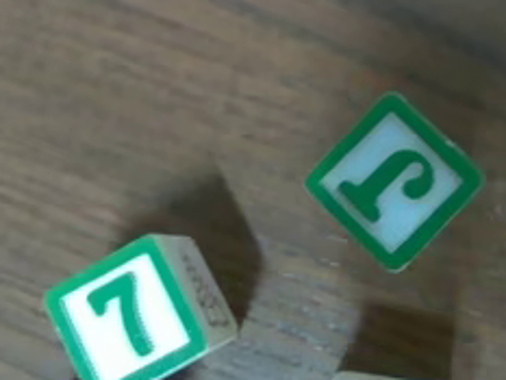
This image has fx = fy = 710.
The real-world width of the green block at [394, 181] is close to 3 centimetres.
